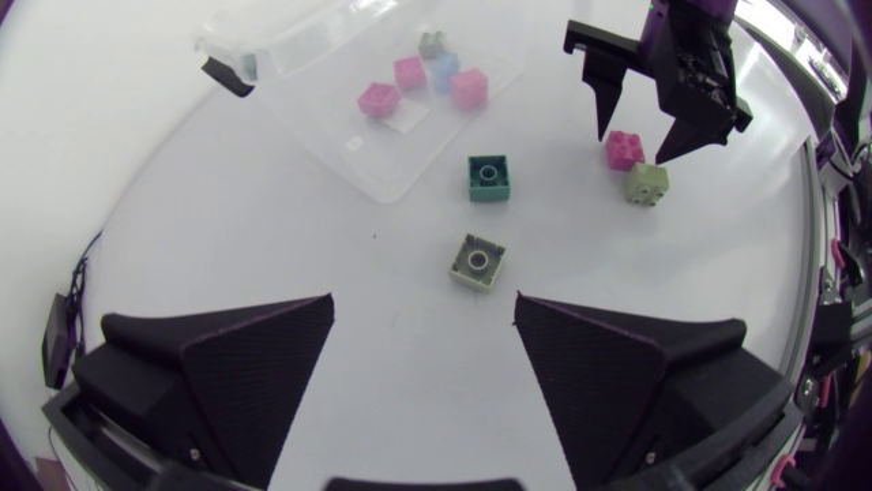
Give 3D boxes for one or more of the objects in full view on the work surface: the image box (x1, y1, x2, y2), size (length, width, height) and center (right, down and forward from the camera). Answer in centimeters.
- teal toy block: [624, 162, 669, 207]; [3.4, 2.5, 3.1]; [17.6, -4.5, 21.5] cm
- teal toy block: [450, 233, 505, 293]; [3.4, 3.1, 2.2]; [2.9, 1.5, 21.7] cm
- teal toy block: [469, 155, 511, 202]; [3.2, 3.1, 2.2]; [4.4, -5.1, 24.1] cm

